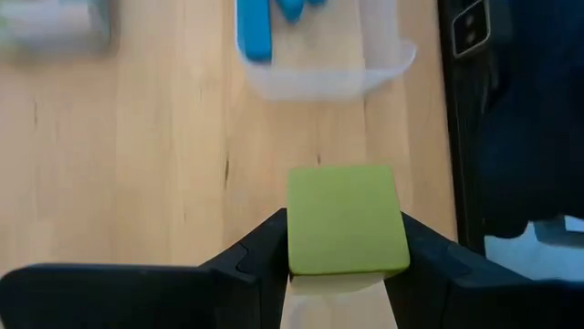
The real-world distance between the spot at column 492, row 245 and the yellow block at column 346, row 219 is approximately 12.4 in.
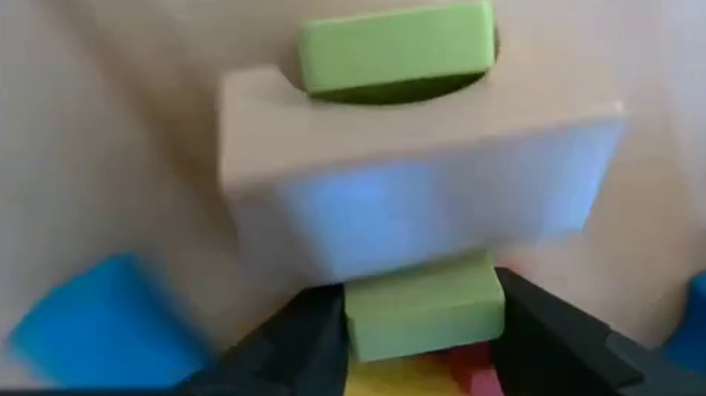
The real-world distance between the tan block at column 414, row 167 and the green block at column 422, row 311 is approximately 1.1 in.
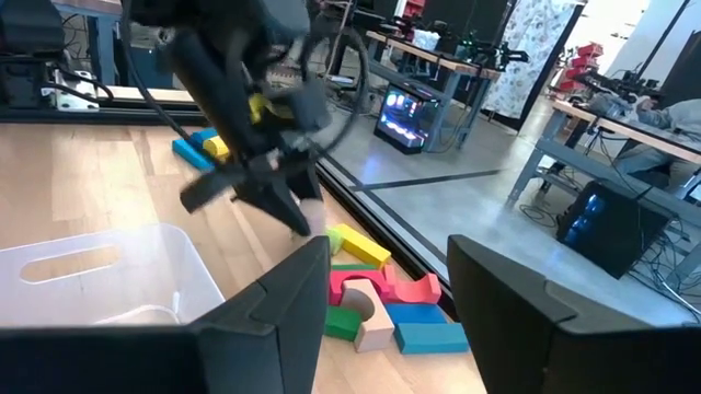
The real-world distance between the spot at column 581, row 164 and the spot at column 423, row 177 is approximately 46.5 in.
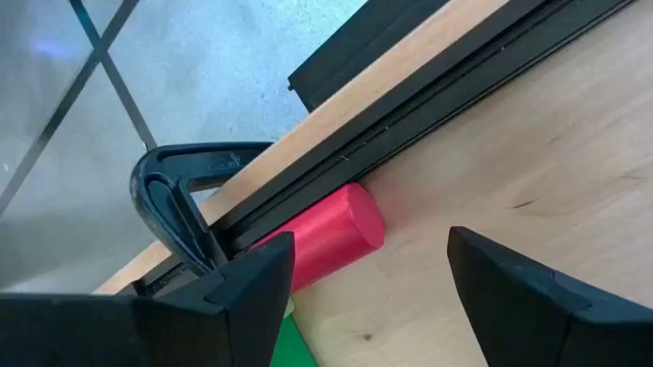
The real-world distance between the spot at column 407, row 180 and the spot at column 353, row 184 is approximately 0.9 in.
